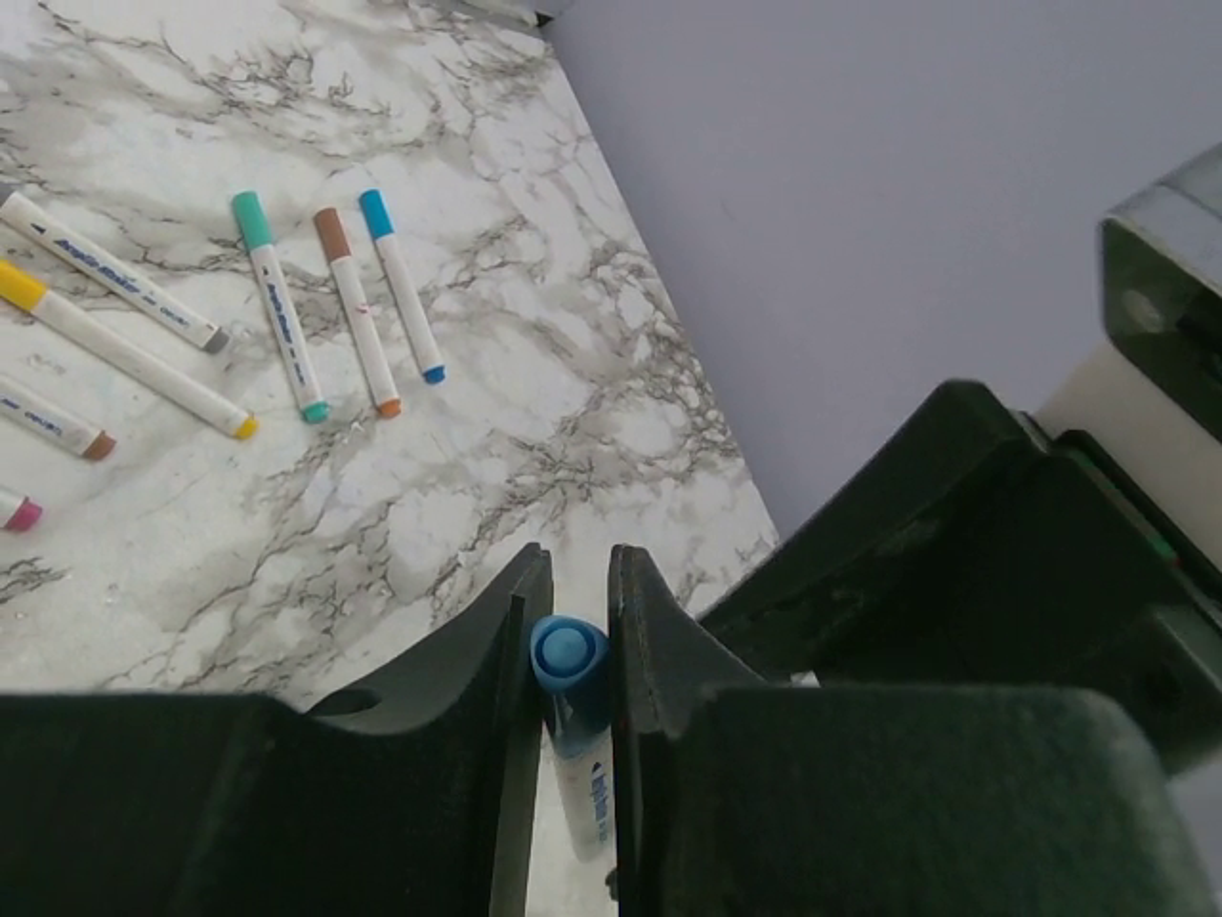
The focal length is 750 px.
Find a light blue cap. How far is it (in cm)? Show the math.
Pixel: (249, 211)
Edge pixels: (243, 194), (260, 245)
Size in the image = √((260 − 243)² + (245 − 194)²) = 54 px
Actual size ≈ 2.8 cm
Depth = focal length × actual size ÷ size in the image = 750 × 2.8 ÷ 54 = 38.9 cm
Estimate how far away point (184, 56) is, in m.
0.387
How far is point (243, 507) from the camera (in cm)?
33.1
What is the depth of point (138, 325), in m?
0.322
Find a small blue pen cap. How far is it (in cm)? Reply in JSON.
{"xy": [569, 654], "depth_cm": 11.5}
